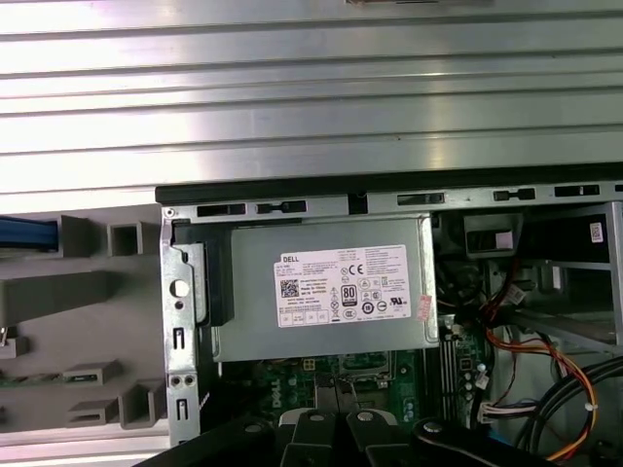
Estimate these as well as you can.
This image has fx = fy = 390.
From the camera, how far is point column 351, row 375? Roughly is fine.
14 inches
How far is point column 436, row 82 from me, looking through this camera? Roughly is fine.
15 inches
farther from camera: point column 57, row 85 or point column 487, row 225?
point column 57, row 85
Taking depth into account, what's the distance between point column 436, row 82 and point column 583, row 197? Roughly is fine.
9 inches
So is point column 274, row 257 further from the camera than 4 inches, would you say? Answer yes or no.
yes
Find the depth of point column 97, row 430. Roughly is fine.
14 inches
How far apart, point to point, are point column 57, row 85 and point column 97, row 430? Roughly is fine.
13 inches
